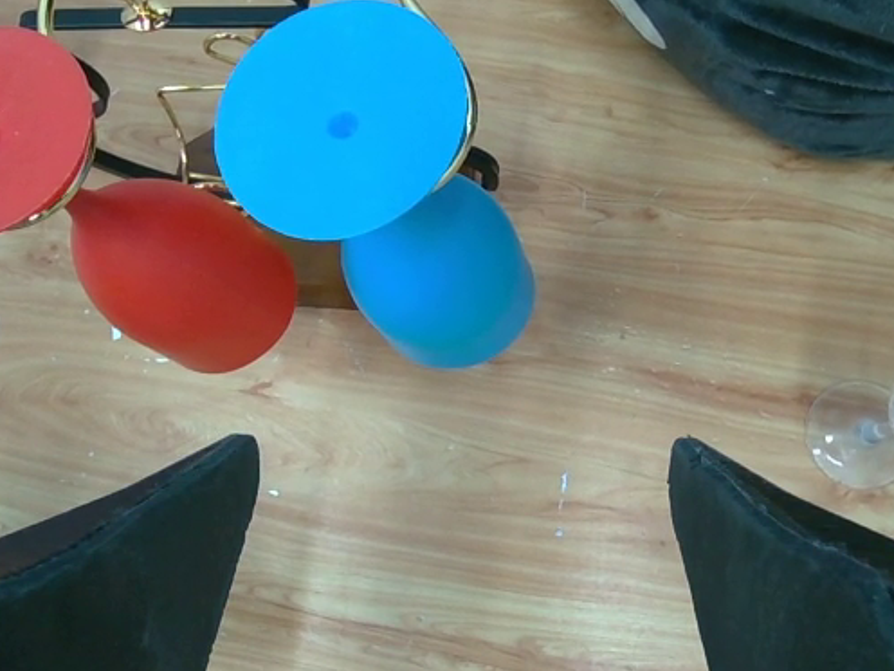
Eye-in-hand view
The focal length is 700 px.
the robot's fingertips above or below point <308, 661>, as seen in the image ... above
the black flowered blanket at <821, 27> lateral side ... right
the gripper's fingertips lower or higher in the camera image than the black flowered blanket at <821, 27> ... lower
